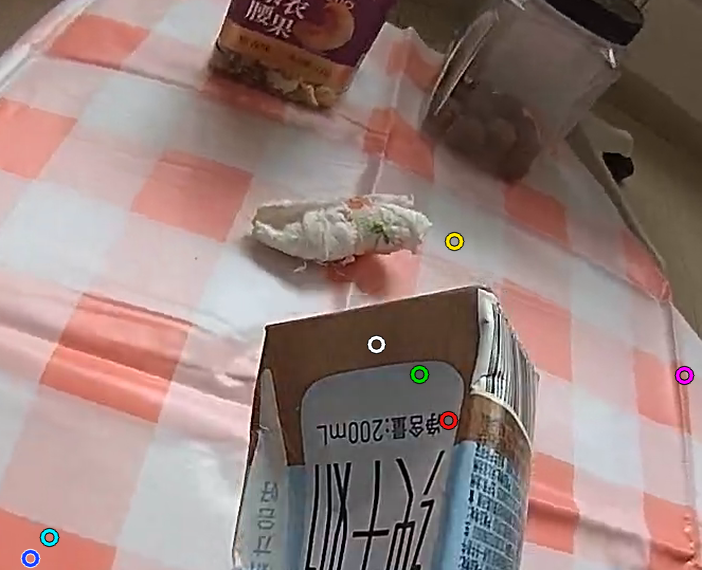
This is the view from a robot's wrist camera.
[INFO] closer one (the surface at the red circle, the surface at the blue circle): the surface at the red circle
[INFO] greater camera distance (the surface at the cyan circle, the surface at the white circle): the surface at the cyan circle
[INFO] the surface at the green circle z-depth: 11.0 cm
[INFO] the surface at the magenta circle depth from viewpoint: 42.9 cm
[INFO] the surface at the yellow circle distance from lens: 40.9 cm
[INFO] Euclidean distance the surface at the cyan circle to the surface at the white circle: 18.0 cm
